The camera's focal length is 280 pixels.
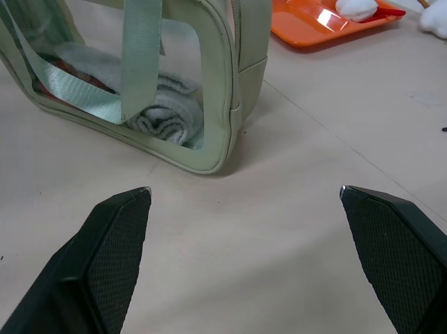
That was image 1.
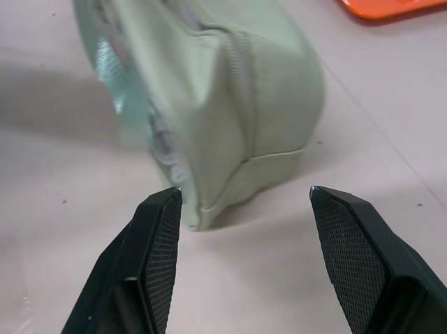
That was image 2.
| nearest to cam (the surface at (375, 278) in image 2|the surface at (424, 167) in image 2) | the surface at (375, 278) in image 2 |
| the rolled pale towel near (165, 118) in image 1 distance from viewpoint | 234 millimetres |
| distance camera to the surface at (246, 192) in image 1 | 239 millimetres |
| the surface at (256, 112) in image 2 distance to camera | 158 millimetres |
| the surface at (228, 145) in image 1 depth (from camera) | 213 millimetres |
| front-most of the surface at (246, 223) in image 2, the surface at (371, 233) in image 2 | the surface at (371, 233) in image 2 |
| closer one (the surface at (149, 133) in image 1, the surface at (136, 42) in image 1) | the surface at (136, 42) in image 1 |
